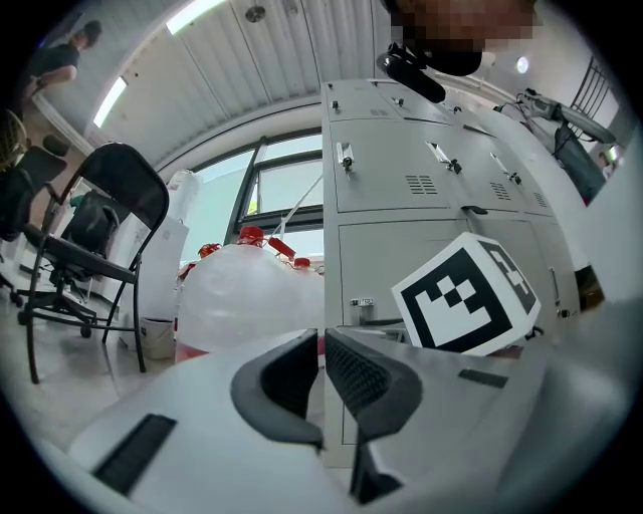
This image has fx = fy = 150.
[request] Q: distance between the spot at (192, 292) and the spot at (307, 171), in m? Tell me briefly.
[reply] Straight-line distance, the spot at (192, 292) to the spot at (307, 171): 1.55 m.
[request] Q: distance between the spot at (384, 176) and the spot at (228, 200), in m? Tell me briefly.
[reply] Straight-line distance, the spot at (384, 176) to the spot at (228, 200): 1.63 m.
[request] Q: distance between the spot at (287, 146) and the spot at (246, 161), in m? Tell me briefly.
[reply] Straight-line distance, the spot at (287, 146) to the spot at (246, 161): 0.56 m.
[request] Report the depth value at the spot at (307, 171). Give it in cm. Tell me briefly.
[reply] The spot at (307, 171) is at a depth of 143 cm.
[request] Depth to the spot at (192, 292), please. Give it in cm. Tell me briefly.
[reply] The distance from the camera to the spot at (192, 292) is 20 cm.
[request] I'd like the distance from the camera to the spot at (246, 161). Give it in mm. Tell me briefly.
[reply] Along the camera's viewing axis, the spot at (246, 161) is 1635 mm out.
